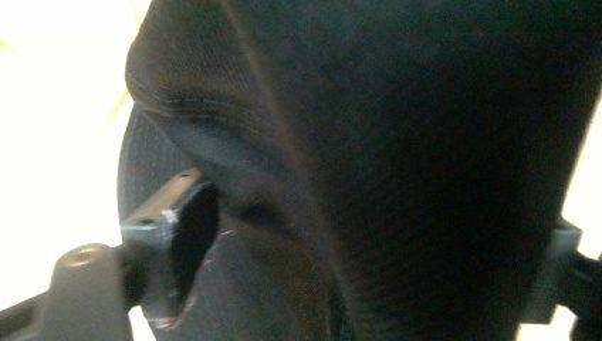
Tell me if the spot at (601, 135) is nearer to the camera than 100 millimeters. No
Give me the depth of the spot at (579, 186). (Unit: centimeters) 19.9 centimeters.
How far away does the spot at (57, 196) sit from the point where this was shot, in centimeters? Maybe 17.8 centimeters.
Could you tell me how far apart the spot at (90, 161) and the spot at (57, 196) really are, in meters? The distance is about 0.027 meters.
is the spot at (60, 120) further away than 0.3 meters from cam No
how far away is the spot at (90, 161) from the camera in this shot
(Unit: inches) The spot at (90, 161) sits about 7.2 inches away.
